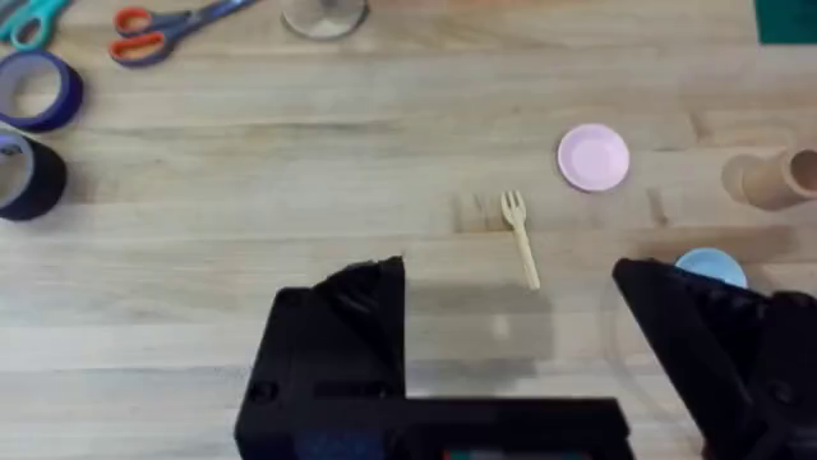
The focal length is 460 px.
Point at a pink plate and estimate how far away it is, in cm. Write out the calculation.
Position in the image: (594, 156)
Opposite edges: (557, 157), (629, 157)
Span in the image = 629 - 557 = 72 px
True span ≈ 8.1 cm
Distance from the camera = focal length · true span / span in the image = 460 · 8.1 / 72 = 51.8 cm
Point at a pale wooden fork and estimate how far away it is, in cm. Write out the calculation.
Position in the image: (520, 237)
Opposite edges: (510, 190), (528, 288)
Span in the image = √((528 - 510)² + (288 - 190)²) = 100 px
True span ≈ 11.0 cm
Distance from the camera = focal length · true span / span in the image = 460 · 11.0 / 100 = 50.6 cm
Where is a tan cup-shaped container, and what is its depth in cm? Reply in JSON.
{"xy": [772, 179], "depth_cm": 48.1}
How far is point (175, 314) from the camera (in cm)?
50.1
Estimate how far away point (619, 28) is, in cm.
56.1
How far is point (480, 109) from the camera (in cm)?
54.3
